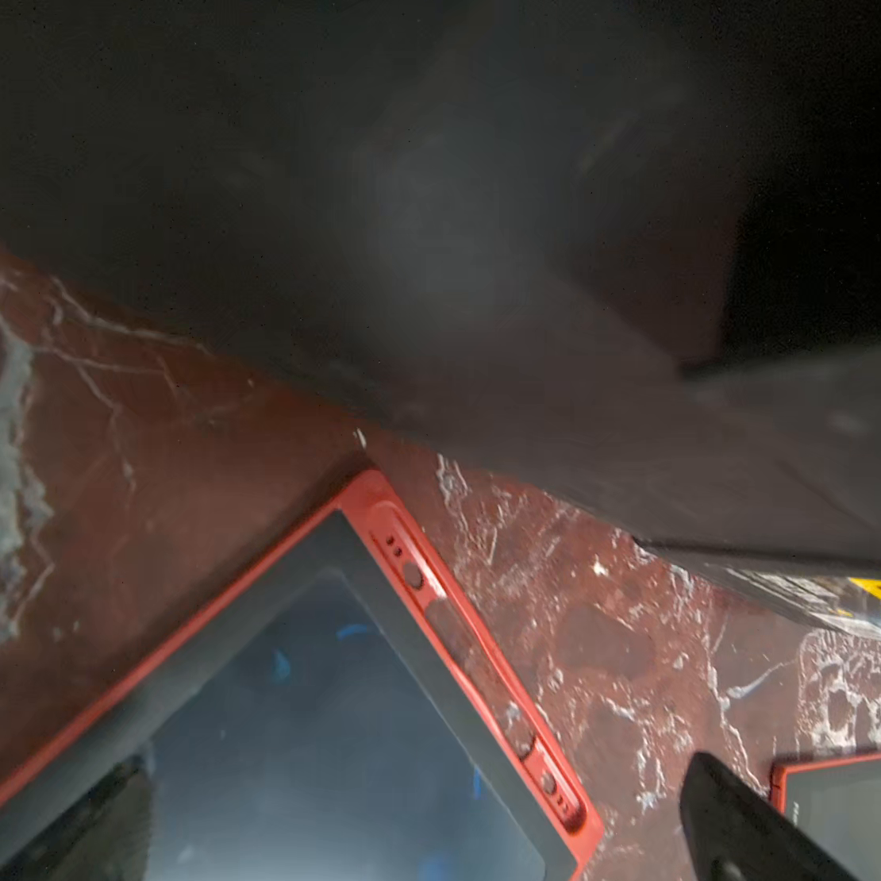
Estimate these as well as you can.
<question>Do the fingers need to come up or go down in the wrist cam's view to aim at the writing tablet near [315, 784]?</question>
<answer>down</answer>
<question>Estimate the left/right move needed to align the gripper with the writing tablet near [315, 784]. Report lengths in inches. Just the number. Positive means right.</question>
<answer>-1.0</answer>
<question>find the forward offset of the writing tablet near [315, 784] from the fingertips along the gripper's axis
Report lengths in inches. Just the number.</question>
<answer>0.9</answer>
